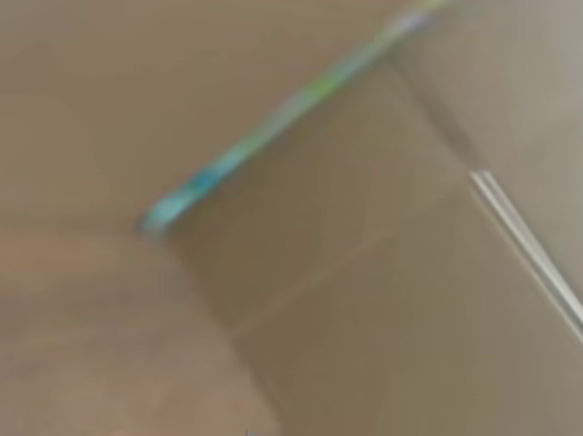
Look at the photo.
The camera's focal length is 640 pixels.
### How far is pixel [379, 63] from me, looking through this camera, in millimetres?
approx. 935 millimetres

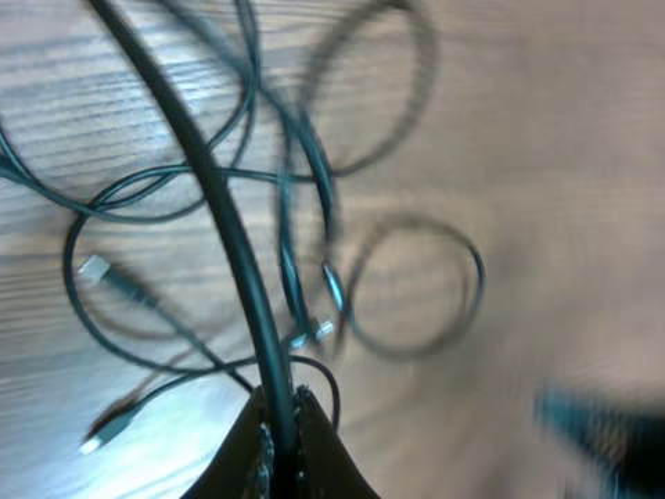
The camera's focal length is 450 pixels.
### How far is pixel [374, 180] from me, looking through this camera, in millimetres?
approx. 335 millimetres

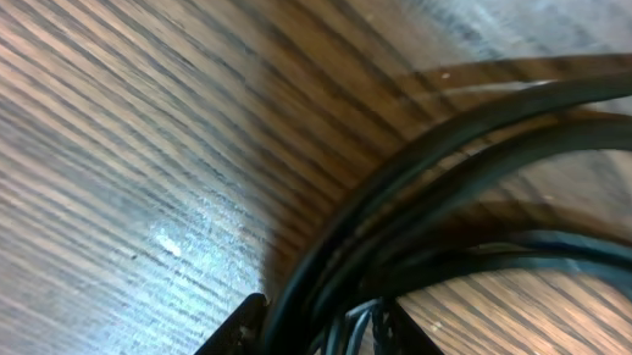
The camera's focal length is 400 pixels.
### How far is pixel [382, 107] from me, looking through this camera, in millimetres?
approx. 81 millimetres

